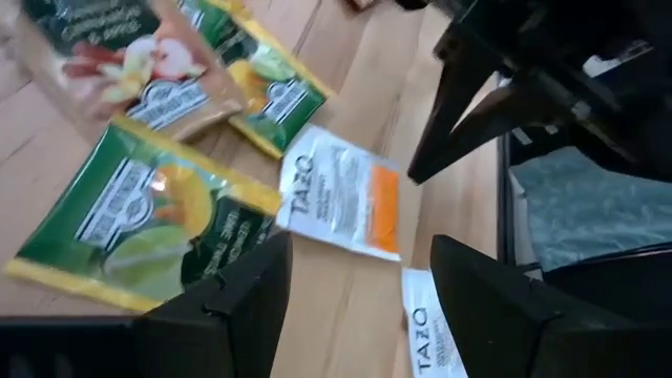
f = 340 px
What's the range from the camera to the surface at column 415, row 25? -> 0.327 meters
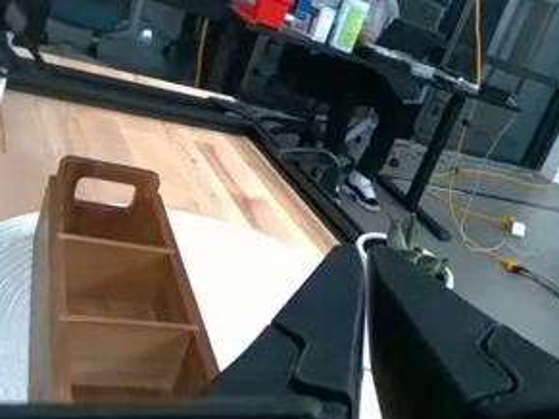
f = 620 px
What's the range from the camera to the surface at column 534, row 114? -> 4.906 meters
